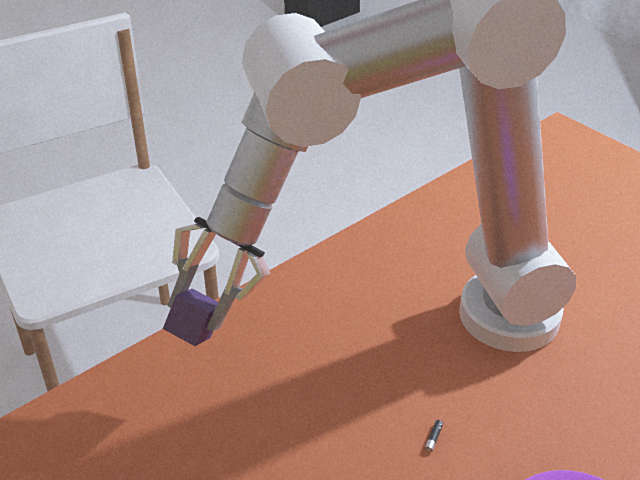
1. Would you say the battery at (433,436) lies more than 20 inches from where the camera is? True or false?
True.
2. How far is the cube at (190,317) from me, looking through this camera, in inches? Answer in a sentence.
The cube at (190,317) appears at a camera distance of 38.9 inches.
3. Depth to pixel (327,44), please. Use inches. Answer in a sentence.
The camera sees pixel (327,44) at a depth of 35.1 inches.
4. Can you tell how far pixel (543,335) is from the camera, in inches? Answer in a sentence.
The scene depth at pixel (543,335) is 44.2 inches.
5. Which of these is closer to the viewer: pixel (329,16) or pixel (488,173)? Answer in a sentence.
The nearer to the camera, of pixel (329,16) and pixel (488,173), is pixel (488,173).
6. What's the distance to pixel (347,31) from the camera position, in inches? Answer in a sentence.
By my estimate, pixel (347,31) is 35.0 inches from the camera.
